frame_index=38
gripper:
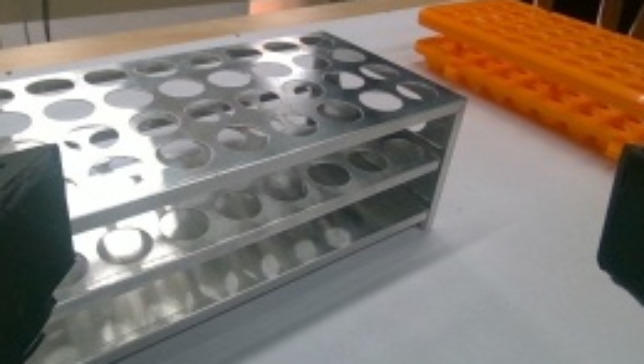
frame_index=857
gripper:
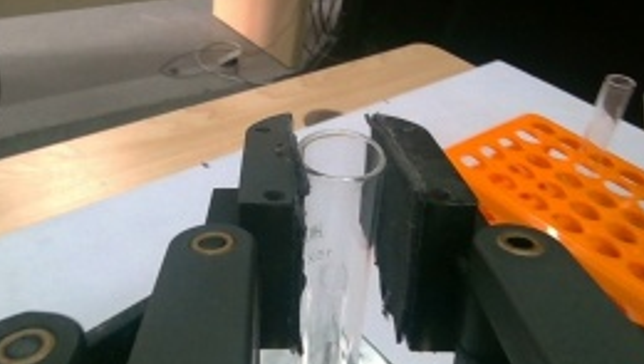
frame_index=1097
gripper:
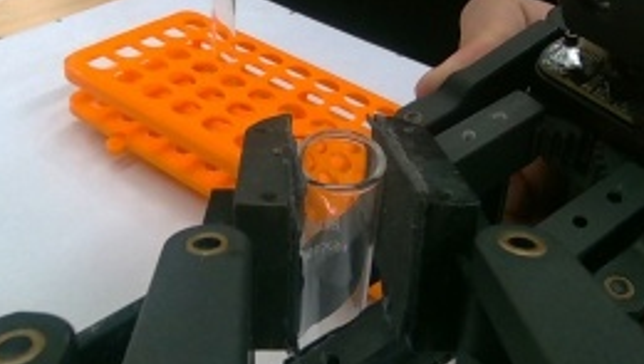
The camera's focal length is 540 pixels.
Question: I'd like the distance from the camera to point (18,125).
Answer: 12.9 inches

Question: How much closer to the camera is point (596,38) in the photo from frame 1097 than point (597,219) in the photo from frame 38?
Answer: 7.3 inches

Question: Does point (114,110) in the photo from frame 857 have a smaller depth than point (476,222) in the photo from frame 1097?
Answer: no

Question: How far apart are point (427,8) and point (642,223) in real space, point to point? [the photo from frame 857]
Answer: 47.3 inches

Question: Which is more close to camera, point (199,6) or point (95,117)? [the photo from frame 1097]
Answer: point (95,117)

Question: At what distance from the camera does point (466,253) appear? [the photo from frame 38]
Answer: 10.7 inches

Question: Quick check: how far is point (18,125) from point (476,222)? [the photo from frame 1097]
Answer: 13.1 inches

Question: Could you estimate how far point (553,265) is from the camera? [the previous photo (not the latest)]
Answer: 2.8 inches

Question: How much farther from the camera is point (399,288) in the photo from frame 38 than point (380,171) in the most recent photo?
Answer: 6.0 inches

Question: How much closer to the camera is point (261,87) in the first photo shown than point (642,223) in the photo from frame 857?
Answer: 4.6 inches

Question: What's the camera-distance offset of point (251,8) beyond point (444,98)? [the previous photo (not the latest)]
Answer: 59.9 inches

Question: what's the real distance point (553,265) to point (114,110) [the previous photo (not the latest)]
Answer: 66.9 inches

